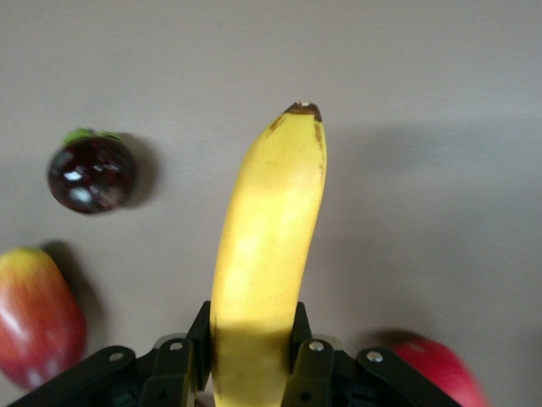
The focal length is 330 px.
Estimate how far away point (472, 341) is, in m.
0.280
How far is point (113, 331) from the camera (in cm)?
30.0
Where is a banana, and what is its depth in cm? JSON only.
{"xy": [267, 254], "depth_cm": 12.4}
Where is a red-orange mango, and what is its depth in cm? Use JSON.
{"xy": [34, 319], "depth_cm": 24.8}
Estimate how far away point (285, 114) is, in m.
0.132
